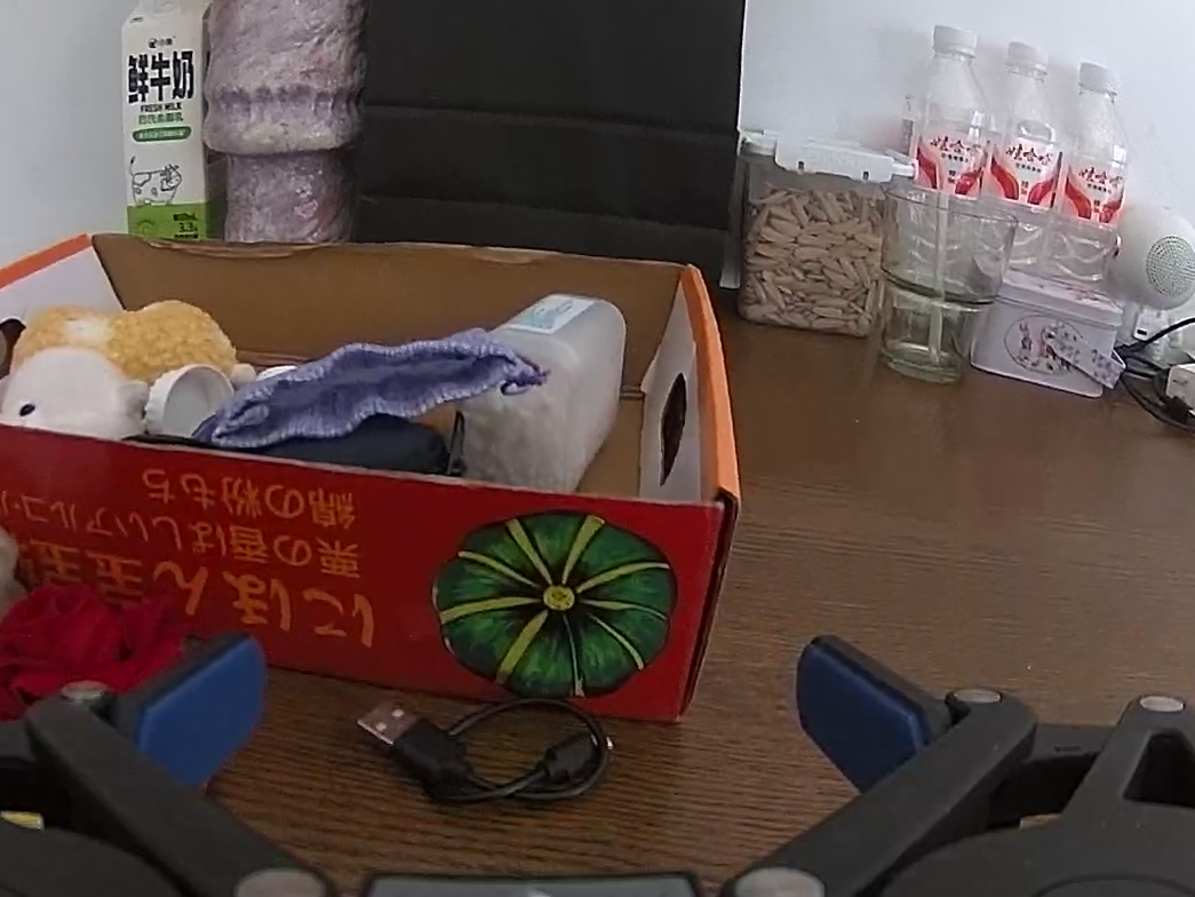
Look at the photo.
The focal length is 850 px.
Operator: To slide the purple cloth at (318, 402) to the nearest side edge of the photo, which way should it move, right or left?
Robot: left
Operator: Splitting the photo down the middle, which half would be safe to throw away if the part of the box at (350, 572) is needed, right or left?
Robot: right
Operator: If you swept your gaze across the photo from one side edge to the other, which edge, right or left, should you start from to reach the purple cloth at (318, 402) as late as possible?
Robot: right
